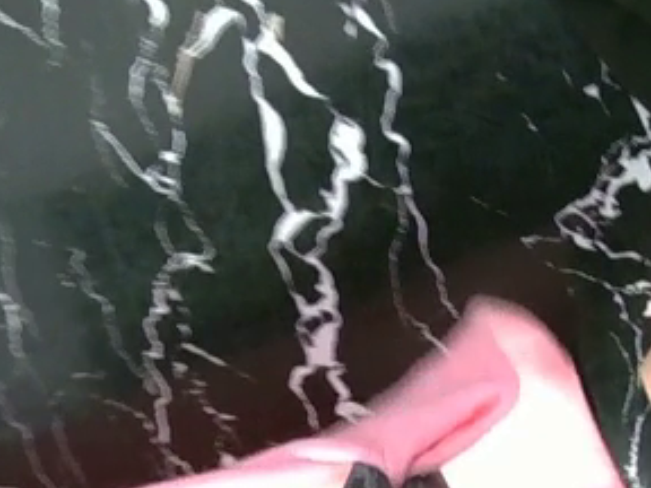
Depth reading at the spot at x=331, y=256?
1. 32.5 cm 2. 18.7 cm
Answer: 1. 32.5 cm
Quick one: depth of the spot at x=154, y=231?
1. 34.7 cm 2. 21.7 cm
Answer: 1. 34.7 cm
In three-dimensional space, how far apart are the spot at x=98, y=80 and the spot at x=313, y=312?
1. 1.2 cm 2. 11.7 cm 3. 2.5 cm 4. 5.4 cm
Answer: 2. 11.7 cm
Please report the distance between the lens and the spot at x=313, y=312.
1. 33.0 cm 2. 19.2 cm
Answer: 1. 33.0 cm
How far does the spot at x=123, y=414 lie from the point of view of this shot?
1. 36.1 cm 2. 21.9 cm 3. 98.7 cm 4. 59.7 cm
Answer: 1. 36.1 cm
